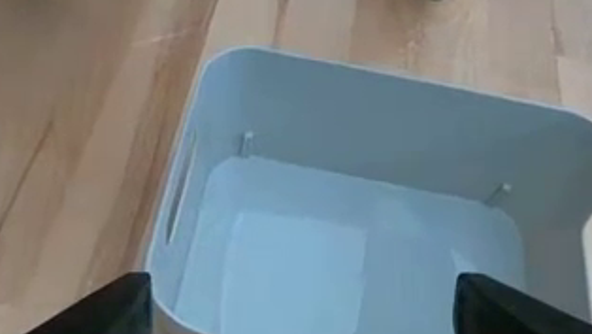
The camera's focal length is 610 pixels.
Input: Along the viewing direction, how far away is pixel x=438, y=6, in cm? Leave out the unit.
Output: 44.4
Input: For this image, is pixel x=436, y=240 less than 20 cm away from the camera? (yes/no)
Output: no
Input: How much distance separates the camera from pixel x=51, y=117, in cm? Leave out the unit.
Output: 34.2
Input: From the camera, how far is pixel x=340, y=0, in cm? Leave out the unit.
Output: 43.3
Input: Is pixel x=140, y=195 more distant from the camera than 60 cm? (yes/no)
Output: no
